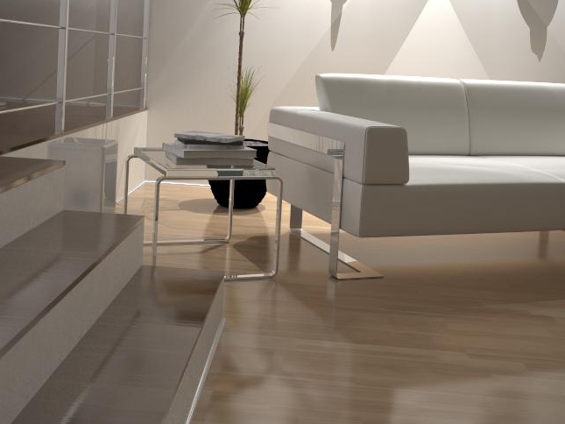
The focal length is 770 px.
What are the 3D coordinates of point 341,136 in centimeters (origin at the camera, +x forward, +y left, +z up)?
(279, -21, 28)

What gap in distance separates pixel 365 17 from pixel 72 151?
244 cm

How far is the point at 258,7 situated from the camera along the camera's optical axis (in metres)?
4.40

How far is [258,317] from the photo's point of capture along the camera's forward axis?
7.94 feet

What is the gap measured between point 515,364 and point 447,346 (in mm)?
191

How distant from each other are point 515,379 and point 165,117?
296 centimetres

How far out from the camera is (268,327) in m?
2.34

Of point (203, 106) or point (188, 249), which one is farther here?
point (203, 106)

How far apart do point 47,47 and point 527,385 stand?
3.48 m

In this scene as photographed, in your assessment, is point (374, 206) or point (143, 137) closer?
point (374, 206)

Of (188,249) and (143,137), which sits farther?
(143,137)

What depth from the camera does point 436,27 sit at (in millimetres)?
4389

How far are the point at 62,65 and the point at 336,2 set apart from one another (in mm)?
1947

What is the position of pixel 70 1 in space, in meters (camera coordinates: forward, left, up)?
(4.44, 1.28, 1.26)

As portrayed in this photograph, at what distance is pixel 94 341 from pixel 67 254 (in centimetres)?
23

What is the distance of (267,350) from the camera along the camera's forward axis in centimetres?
216

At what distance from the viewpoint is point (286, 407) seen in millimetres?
1840

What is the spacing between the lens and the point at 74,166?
2.48m

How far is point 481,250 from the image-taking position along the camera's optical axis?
11.4 feet

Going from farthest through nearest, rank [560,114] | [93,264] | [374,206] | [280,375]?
[560,114]
[374,206]
[280,375]
[93,264]

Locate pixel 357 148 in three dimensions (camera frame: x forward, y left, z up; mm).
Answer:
(2681, -262, 222)

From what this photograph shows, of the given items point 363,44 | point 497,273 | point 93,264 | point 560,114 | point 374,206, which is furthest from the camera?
point 363,44

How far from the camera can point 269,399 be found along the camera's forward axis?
1.88m
